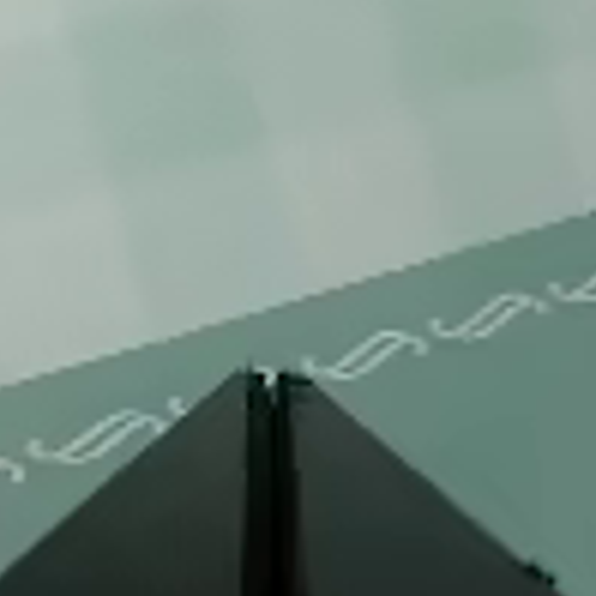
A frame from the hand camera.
Does the surface at (544, 87) lie beyond 90 centimeters of the camera?
no
how far apart the surface at (544, 87) and the surface at (183, 117)
A rough figure will do. Tell me briefly.
~10 centimeters
How far from the camera would you say the surface at (183, 117) is? A rough figure will do. Tell me briefly.
The surface at (183, 117) sits about 34 centimeters away.
